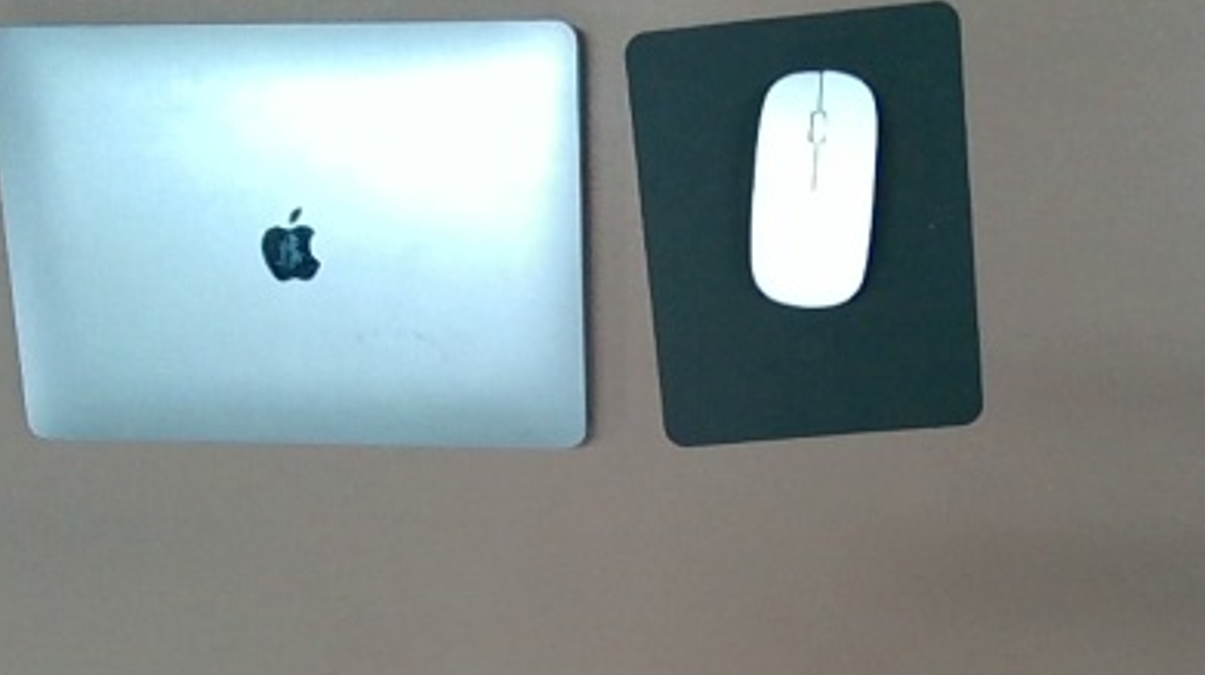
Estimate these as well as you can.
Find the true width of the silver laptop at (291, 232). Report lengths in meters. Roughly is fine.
About 0.21 m.
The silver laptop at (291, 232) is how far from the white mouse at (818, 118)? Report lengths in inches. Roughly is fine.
About 11 in.
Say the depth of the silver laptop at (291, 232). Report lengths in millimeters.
About 607 mm.
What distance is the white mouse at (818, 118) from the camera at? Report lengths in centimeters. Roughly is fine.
About 58 cm.
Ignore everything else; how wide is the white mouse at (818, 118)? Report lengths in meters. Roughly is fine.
About 0.06 m.
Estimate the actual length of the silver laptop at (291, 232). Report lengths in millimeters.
About 304 mm.
